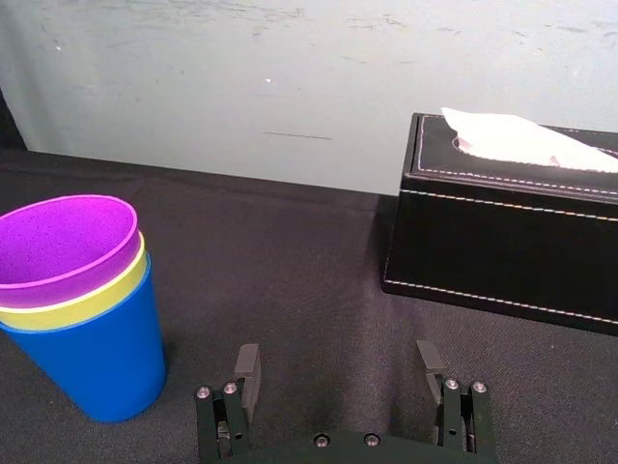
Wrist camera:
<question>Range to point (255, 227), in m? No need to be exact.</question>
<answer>About 0.35 m.</answer>
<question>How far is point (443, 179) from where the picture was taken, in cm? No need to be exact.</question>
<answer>About 22 cm.</answer>
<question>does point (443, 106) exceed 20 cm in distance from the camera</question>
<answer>Yes.</answer>
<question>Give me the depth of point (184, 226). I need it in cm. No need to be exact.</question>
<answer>About 35 cm.</answer>
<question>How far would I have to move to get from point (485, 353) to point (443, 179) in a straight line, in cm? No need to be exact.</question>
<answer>About 11 cm.</answer>
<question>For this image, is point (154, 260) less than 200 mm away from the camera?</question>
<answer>No.</answer>
